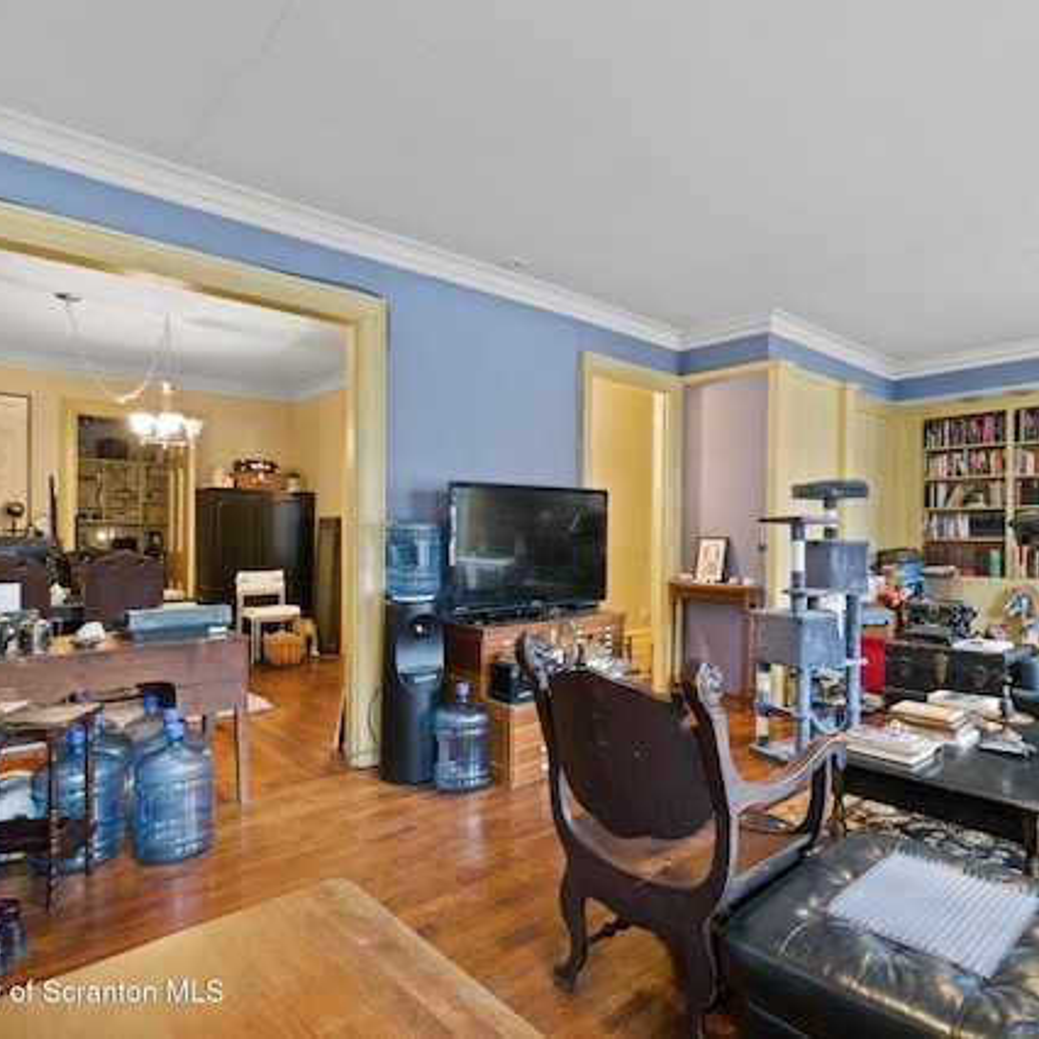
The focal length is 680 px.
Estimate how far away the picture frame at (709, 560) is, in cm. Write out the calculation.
Edge pixels: (711, 536), (711, 584)
Real size ≈ 33.7 cm
Size in the image = 584 - 536 = 48 px
Distance from the camera = focal length × real size / size in the image = 680 × 33.7 / 48 = 477.4 cm
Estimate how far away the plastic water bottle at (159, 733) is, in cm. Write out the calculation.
Edge pixels: (134, 744), (210, 732)
Real size ≈ 30.0 cm
Size in the image = √((210 - 134)² + (744 - 732)²) = 77 px
Distance from the camera = focal length × real size / size in the image = 680 × 30.0 / 77 = 264.9 cm
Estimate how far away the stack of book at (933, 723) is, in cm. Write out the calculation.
Edge pixels: (888, 715), (979, 730)
Real size ≈ 33.4 cm
Size in the image = √((979 - 888)² + (730 - 715)²) = 92 px
Distance from the camera = focal length × real size / size in the image = 680 × 33.4 / 92 = 246.9 cm
